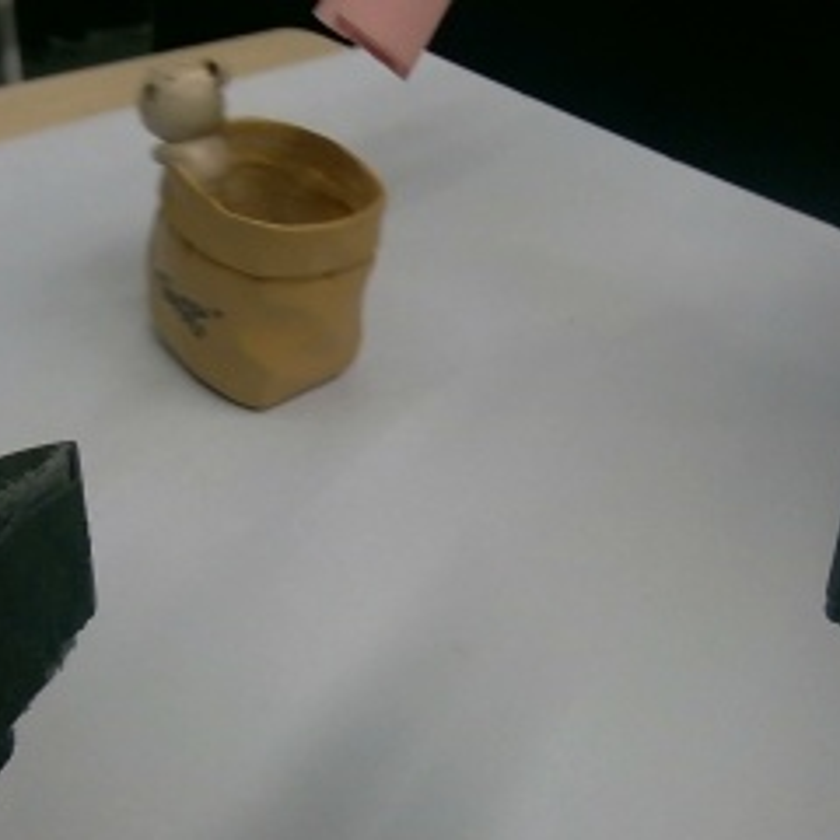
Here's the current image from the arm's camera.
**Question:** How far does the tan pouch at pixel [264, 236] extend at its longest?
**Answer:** 10 centimetres

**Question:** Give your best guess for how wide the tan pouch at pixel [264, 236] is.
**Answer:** 7 centimetres

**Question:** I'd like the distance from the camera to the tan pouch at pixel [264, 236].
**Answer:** 23 centimetres

